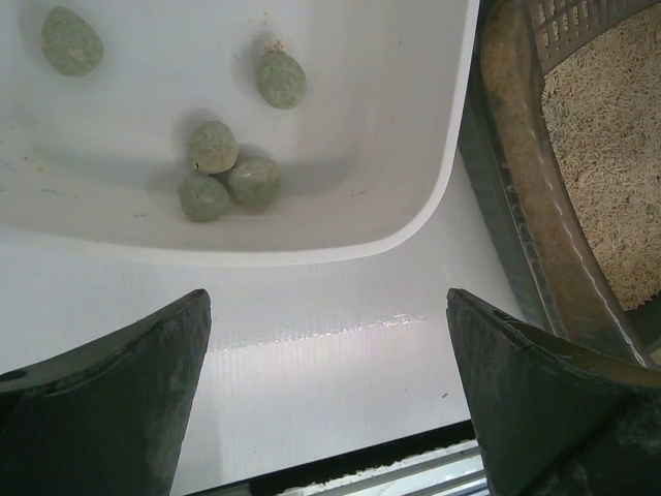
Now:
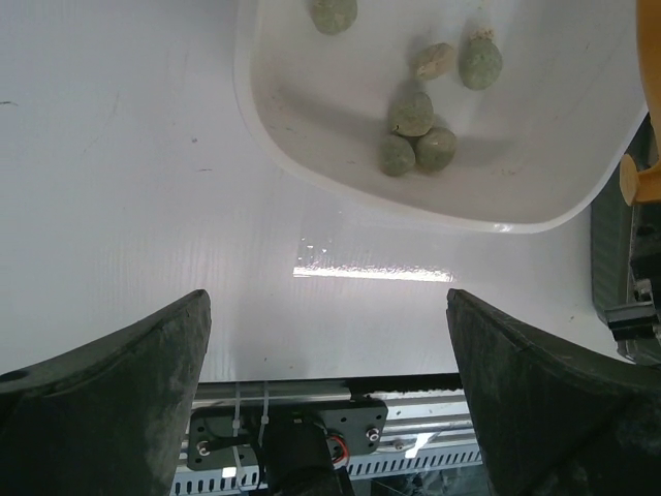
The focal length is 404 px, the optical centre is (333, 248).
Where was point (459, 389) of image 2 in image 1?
[396, 460]
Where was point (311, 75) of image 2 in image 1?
[71, 127]
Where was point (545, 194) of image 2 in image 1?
[393, 205]
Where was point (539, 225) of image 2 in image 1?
[382, 241]
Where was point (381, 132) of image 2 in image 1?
[180, 176]
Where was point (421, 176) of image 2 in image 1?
[247, 216]
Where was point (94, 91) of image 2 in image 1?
out of view
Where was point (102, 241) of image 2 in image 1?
out of view
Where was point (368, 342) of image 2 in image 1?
[253, 430]
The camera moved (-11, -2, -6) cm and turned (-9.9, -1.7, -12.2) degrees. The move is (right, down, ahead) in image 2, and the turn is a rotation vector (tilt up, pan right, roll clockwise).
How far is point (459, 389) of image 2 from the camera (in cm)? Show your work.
Match in image 1: (396, 460)
Lens distortion: small
Without the rotation = (396, 460) rotated by (9.9, 1.7, 12.2) degrees = (367, 387)
Disparity in x = 367 - 459 = -92 px
Pixels from centre = 367 - 333 = 34 px
Depth = (focal length · move right - pixels from centre · move ahead) / disparity = (404 · (-11) - 34 · (-6)) / (-92) = (-4444 - (-204)) / (-92) = -4240 / (-92) = 46.1 cm
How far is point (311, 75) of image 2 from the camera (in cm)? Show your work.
Match in image 1: (71, 127)
Lens distortion: small
Without the rotation = (71, 127) rotated by (9.9, 1.7, 12.2) degrees = (108, -7)
Disparity in x = 108 - 311 = -203 px
Pixels from centre = 108 - 333 = -225 px
Depth = (focal length · move right - pixels from centre · move ahead) / disparity = (404 · (-11) - (-225) · (-6)) / (-203) = (-4444 - 1350) / (-203) = -5794 / (-203) = 28.5 cm
